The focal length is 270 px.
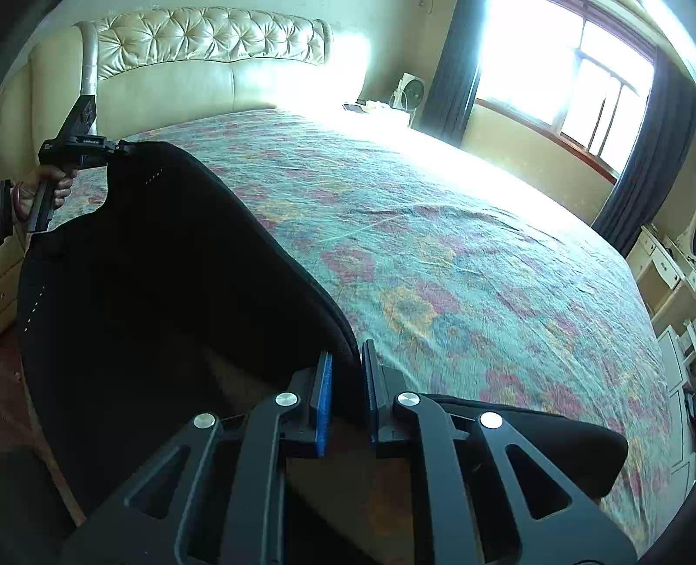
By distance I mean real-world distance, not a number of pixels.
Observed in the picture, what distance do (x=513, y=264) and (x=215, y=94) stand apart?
1.193 meters

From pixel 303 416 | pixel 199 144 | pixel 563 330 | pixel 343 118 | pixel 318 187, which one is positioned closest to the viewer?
pixel 303 416

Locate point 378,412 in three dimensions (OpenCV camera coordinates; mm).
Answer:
(9, 40, 75)

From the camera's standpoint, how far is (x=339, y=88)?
1.335 m

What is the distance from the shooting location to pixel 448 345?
0.293 metres

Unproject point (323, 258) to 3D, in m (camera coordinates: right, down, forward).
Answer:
(-0.035, -0.031, 0.362)

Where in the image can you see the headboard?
(195, 57)

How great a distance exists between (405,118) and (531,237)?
65.21 inches

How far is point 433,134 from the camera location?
97.99 inches

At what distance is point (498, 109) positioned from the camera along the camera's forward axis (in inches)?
81.57

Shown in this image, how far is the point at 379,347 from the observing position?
0.276 metres

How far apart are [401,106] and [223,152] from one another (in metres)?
2.182

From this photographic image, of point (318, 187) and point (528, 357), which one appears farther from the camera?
point (318, 187)

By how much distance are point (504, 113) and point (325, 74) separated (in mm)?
2048

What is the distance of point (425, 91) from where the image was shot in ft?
7.500

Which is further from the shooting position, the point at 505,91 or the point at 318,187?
the point at 505,91

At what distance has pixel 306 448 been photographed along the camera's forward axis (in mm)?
64

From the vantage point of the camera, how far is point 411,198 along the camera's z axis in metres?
0.567
